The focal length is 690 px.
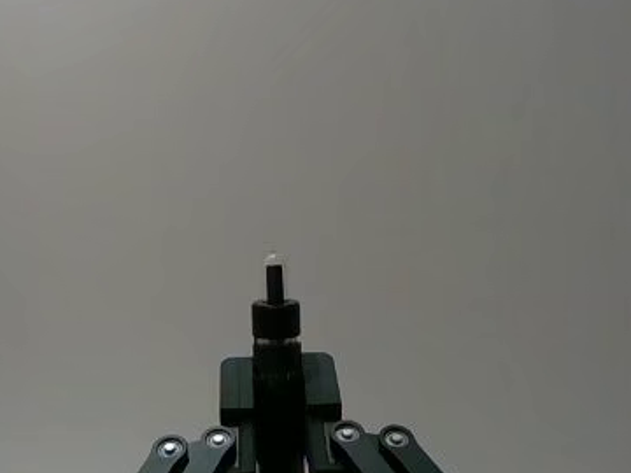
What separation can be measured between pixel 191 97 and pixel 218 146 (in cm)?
4.1

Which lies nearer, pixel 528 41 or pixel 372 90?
pixel 528 41

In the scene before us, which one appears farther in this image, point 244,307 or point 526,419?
point 244,307

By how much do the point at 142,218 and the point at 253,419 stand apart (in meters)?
0.420

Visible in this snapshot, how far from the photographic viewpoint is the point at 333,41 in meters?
0.428

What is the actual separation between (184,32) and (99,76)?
94mm

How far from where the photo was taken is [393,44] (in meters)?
0.409

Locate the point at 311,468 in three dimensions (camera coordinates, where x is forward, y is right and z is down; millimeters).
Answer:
(141, -1, 46)

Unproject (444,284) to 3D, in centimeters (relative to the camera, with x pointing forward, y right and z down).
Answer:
(43.1, 7.7, 2.8)

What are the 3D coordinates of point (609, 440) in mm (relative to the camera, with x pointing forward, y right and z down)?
(402, 159, 111)

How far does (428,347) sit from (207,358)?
0.188m

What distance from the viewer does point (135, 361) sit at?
590 mm

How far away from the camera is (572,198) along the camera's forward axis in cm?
37.9

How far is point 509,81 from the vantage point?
381 millimetres

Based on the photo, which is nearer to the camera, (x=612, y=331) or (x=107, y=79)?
(x=612, y=331)

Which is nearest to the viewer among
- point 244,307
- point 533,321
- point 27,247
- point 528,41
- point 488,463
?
point 528,41

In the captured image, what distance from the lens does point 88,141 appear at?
21.70 inches

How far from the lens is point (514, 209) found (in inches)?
15.64

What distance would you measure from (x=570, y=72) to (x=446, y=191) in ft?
0.316

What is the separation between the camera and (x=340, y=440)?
14.2cm

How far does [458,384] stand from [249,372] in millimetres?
315

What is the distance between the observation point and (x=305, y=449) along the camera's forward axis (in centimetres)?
14.7

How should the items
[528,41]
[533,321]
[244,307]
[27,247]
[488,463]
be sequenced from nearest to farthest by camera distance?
[528,41]
[533,321]
[488,463]
[244,307]
[27,247]
